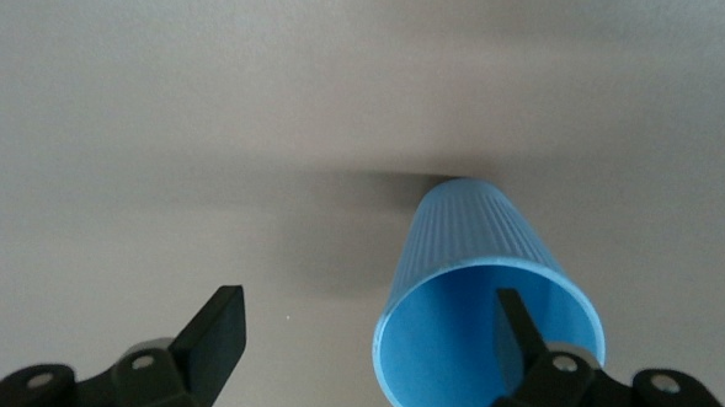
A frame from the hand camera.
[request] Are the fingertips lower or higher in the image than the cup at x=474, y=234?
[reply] Lower
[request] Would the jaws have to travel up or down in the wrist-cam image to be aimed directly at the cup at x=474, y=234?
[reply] Up
